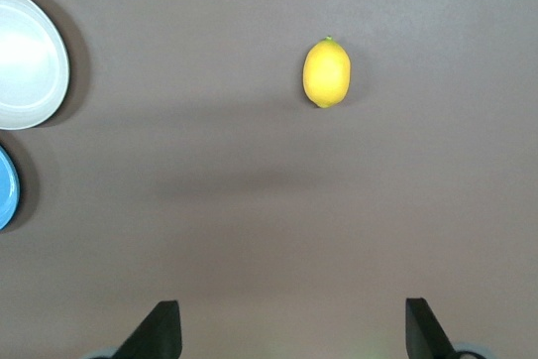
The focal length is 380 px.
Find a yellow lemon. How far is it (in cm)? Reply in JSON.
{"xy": [326, 73], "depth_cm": 48.9}
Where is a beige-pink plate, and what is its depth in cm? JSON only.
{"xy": [25, 59], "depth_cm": 53.8}
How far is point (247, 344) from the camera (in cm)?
68.2
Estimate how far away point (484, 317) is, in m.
0.656
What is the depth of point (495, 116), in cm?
55.6
